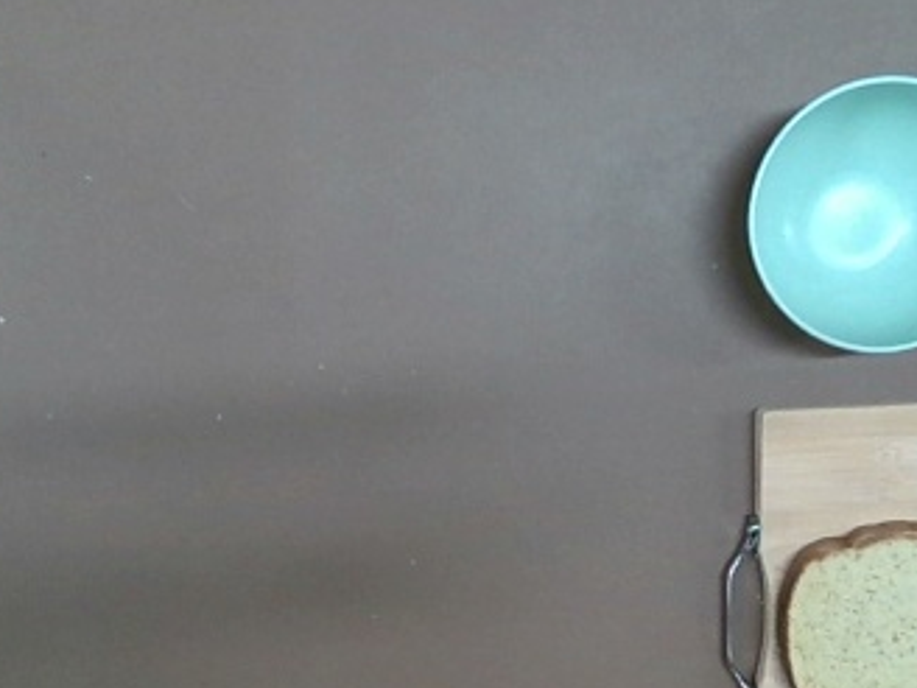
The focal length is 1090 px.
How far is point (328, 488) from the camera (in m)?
0.617
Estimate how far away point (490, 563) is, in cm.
61.9
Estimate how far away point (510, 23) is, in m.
0.575
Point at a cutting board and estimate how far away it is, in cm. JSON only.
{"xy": [837, 471], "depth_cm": 59.2}
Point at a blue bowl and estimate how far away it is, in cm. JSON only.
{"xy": [887, 185], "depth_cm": 56.6}
